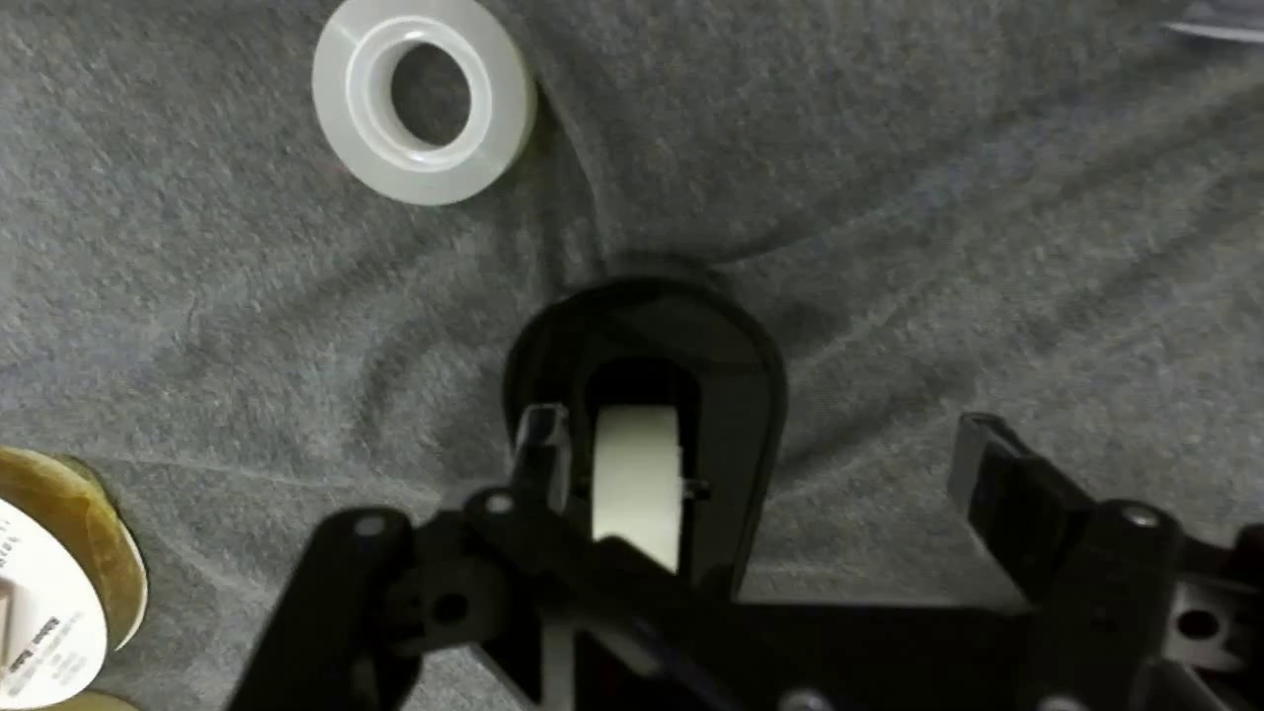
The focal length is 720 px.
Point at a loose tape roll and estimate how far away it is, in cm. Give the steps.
Position in the image: (424, 99)
Edge pixels: (315, 102), (534, 102)
Apparent size = 534 - 315 = 219 px
True size ~ 5.4 cm
Depth = focal length * true size / apparent size = 720 * 5.4 / 219 = 17.8 cm
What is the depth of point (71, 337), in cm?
22.6
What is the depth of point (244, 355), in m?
0.227
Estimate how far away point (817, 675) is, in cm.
7.4
